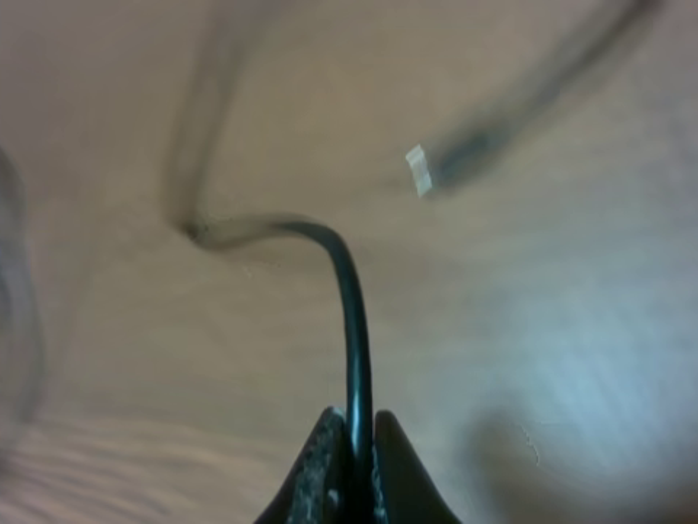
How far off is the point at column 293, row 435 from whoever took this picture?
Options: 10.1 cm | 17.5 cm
17.5 cm
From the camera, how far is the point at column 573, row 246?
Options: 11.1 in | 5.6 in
5.6 in
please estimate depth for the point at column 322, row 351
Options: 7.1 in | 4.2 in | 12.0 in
7.1 in
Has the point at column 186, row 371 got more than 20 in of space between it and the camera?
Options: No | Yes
No
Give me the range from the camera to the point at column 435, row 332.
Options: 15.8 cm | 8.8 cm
15.8 cm
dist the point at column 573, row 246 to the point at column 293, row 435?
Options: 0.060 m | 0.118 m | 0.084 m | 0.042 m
0.118 m
